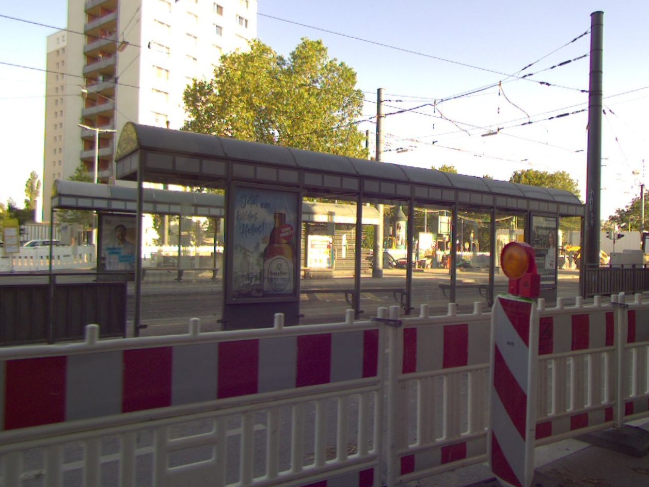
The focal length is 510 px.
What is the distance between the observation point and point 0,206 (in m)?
73.9

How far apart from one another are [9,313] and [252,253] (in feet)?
10.9

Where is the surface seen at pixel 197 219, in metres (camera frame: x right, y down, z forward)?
(-4.58, -0.83, 18.79)

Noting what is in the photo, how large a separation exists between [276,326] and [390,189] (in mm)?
3462

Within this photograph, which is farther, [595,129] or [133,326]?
[595,129]

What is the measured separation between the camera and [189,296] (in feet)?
47.2

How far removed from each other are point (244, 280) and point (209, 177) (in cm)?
177

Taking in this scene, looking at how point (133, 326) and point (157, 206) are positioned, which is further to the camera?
point (157, 206)

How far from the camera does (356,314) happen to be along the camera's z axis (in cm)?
962

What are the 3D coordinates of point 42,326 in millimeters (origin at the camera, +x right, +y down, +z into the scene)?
(-3612, 1017, 6787)

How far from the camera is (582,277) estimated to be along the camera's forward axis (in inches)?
552

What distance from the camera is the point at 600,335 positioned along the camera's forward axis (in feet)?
12.1

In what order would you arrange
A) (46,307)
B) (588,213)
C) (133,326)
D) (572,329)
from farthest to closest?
(588,213), (133,326), (46,307), (572,329)

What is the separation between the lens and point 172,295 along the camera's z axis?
579 inches

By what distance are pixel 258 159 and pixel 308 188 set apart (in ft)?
8.52

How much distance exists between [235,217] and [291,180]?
1.22 metres

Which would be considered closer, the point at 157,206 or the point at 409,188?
the point at 409,188

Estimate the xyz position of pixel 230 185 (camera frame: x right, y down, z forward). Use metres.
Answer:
(-1.46, -0.86, 8.02)

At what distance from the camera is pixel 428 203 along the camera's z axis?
505 inches

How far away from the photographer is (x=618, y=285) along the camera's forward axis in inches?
593

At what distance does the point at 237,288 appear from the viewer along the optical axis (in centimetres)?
822

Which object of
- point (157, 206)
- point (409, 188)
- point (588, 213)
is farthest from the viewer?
point (157, 206)

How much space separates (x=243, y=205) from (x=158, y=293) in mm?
7876
